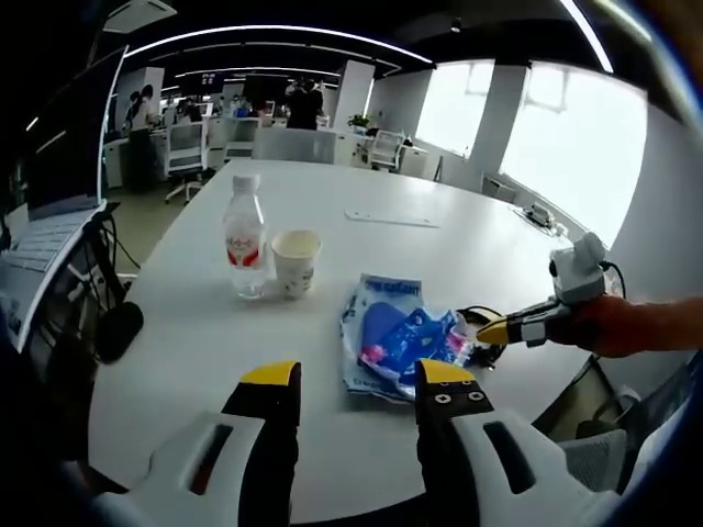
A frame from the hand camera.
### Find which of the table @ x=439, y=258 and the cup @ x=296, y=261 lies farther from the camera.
The more distant is the table.

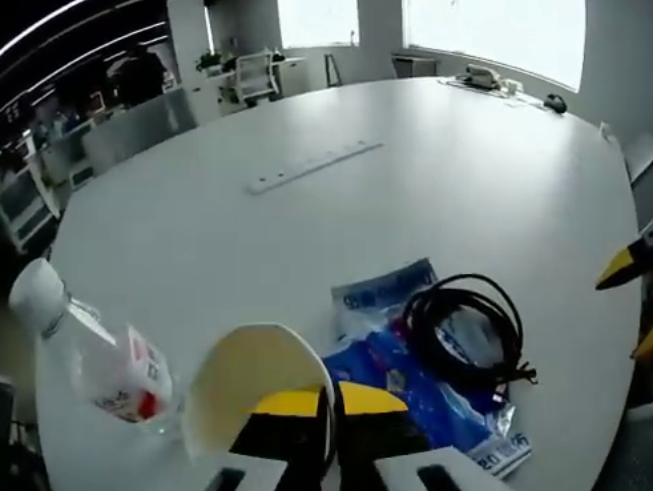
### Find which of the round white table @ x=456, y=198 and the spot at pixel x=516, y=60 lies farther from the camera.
The more distant is the spot at pixel x=516, y=60.

